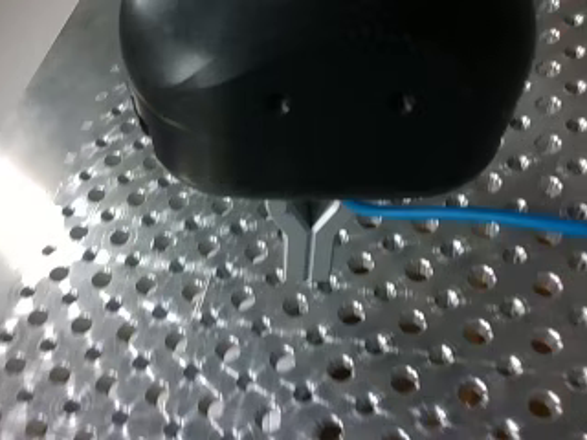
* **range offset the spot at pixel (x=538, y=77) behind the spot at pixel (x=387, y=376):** 2.1 in
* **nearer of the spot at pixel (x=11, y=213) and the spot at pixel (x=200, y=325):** the spot at pixel (x=200, y=325)
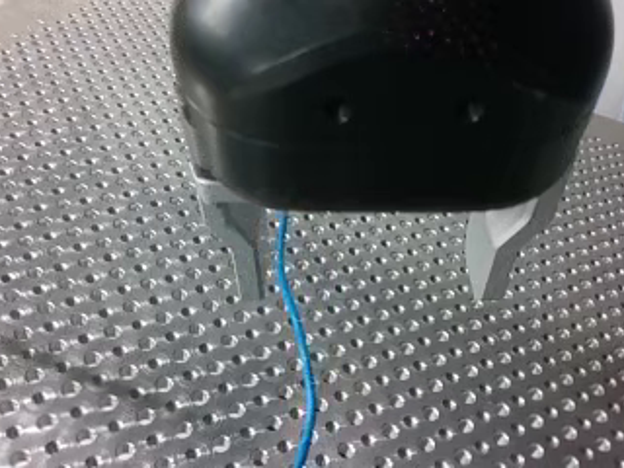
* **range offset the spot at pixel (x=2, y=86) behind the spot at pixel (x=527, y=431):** 6.1 in
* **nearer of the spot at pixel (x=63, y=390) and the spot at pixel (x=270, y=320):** the spot at pixel (x=63, y=390)
